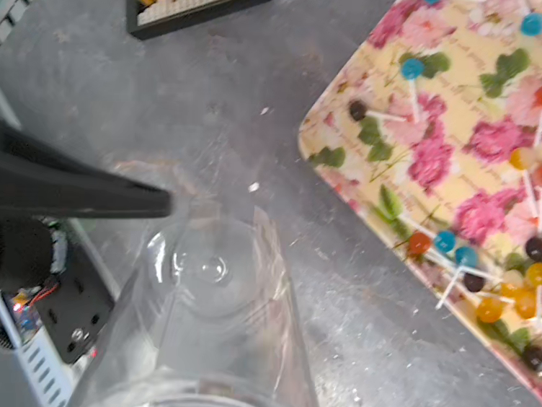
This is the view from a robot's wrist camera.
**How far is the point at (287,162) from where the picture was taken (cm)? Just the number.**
38.6

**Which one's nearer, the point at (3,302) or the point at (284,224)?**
point at (284,224)

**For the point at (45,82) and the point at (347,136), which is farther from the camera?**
point at (45,82)

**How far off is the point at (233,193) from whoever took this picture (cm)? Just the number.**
40.5

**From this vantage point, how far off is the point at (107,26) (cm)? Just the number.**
48.8

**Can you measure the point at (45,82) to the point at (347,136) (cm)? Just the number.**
33.6

